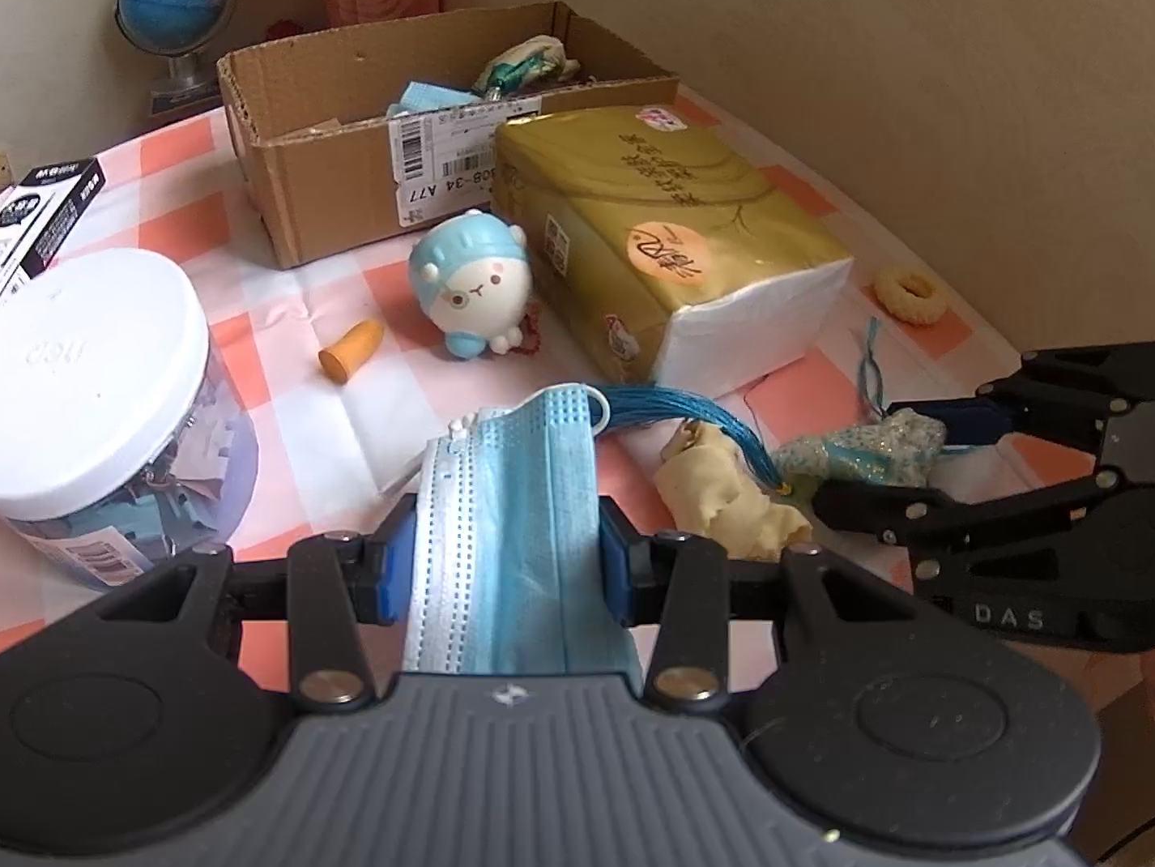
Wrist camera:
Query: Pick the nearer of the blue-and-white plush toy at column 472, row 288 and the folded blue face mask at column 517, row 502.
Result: The folded blue face mask.
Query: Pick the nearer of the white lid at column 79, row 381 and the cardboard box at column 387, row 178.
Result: The white lid.
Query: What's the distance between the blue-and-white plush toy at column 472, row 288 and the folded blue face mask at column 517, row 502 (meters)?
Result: 0.10m.
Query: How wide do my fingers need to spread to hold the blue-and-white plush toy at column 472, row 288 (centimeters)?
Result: 4cm.
